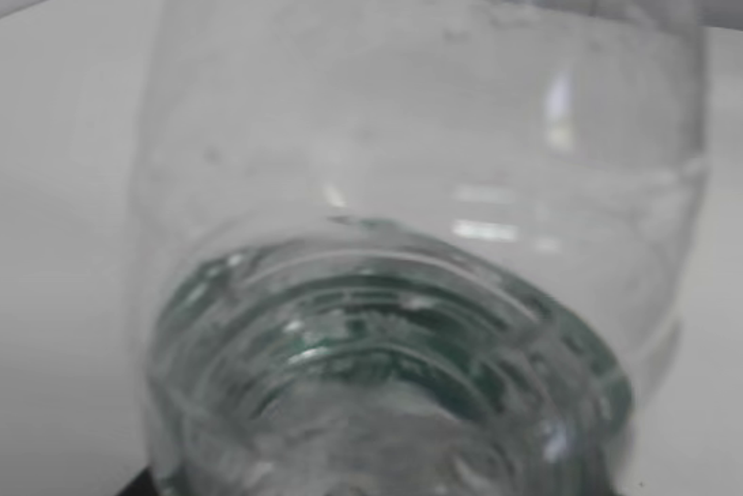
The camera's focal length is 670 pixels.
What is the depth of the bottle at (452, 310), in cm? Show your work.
Real size ≈ 20.0 cm
Edges: (135, 310), (668, 310)
Size in the image = 668 − 135 = 533 px
Distance = focal length × real size / size in the image = 670 × 20.0 / 533 = 25.1 cm
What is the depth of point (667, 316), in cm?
25.6
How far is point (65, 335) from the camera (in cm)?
22.7
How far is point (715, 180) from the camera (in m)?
0.345
